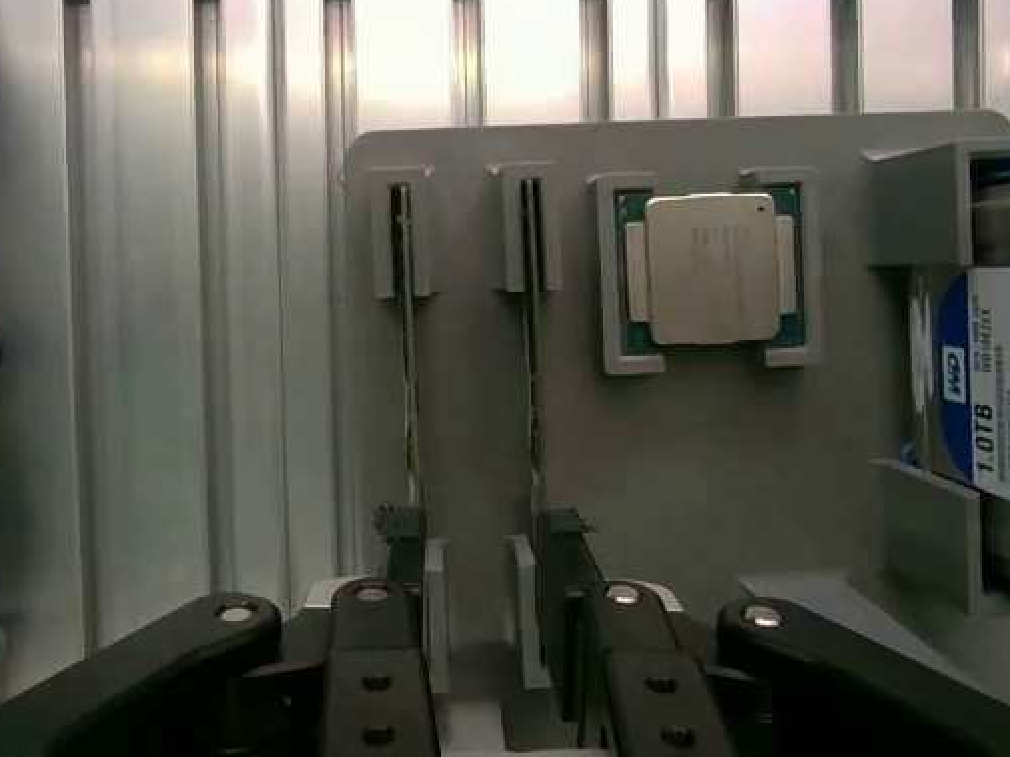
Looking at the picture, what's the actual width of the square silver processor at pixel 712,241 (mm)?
Approximately 37 millimetres.
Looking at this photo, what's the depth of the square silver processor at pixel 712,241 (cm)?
Approximately 22.5 centimetres.
